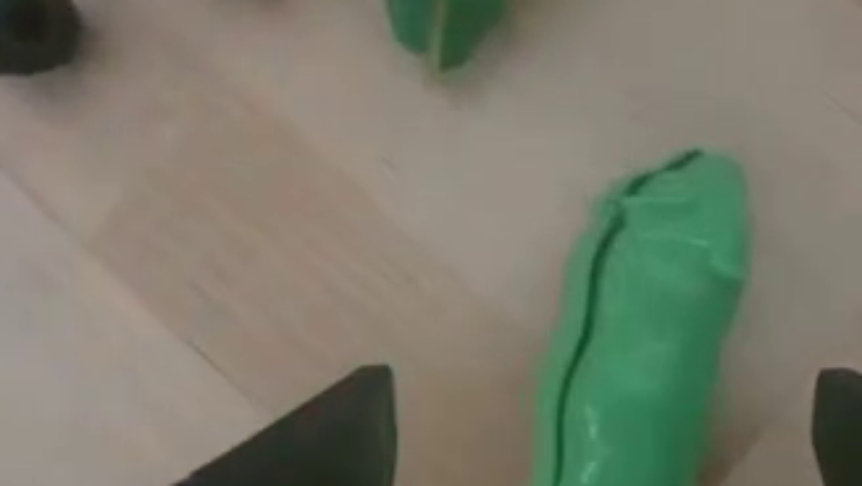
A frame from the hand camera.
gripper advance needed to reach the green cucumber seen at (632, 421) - 1.0 inches
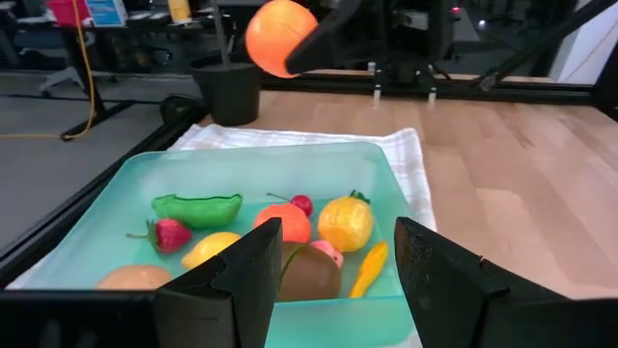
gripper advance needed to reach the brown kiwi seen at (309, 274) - 3.4 inches
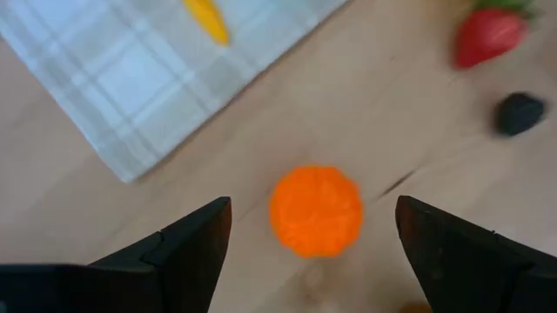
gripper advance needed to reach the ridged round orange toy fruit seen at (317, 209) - 0.9 inches
